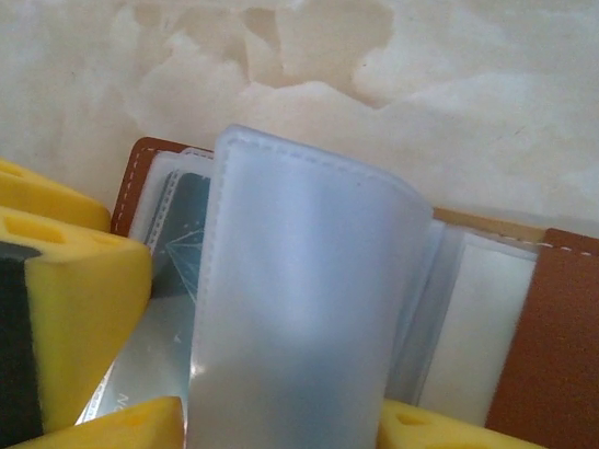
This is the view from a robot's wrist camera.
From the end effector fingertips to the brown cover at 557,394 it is 5.8cm.
